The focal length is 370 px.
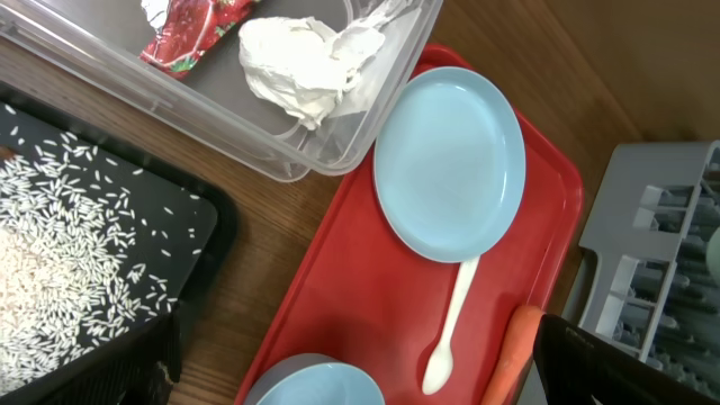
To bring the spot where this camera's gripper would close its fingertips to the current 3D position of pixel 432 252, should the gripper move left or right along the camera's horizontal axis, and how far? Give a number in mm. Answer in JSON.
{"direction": "right", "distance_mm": 70}

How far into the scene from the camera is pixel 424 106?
0.34 m

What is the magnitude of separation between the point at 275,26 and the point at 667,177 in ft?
1.54

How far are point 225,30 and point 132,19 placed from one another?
5.9 cm

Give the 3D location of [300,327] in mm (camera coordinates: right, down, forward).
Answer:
(-50, 104, 307)

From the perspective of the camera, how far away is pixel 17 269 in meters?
0.22

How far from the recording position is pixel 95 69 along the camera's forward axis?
23.3cm

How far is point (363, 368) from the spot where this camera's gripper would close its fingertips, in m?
0.27

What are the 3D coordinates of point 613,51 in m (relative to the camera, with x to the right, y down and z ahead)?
(0.307, -0.185, 0.438)

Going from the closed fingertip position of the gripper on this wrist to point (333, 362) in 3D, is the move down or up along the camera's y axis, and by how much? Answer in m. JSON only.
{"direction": "down", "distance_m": 0.090}

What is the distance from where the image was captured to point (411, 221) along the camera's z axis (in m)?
0.35

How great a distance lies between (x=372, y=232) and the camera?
1.091ft

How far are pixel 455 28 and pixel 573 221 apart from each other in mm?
266

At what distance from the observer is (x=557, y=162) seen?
43.2 cm

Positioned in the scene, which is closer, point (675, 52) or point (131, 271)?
point (131, 271)

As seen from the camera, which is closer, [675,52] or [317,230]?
[317,230]

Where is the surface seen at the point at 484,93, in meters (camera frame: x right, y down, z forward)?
(0.123, -0.110, 0.363)

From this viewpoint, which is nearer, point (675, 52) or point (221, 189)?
point (221, 189)

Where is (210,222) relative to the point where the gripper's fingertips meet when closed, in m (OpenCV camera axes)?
(-0.110, -0.020, 0.174)

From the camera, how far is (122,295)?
24.7cm

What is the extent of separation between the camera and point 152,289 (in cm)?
25.5

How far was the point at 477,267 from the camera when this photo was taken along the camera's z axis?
15.42 inches

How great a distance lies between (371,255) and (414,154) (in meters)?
0.10

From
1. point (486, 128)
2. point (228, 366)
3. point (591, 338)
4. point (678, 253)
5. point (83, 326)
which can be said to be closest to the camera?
point (591, 338)

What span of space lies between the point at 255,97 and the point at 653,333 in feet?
1.48

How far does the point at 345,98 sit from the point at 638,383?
0.22 m

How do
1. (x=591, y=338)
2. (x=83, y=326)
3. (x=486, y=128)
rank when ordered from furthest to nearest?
(x=486, y=128), (x=83, y=326), (x=591, y=338)
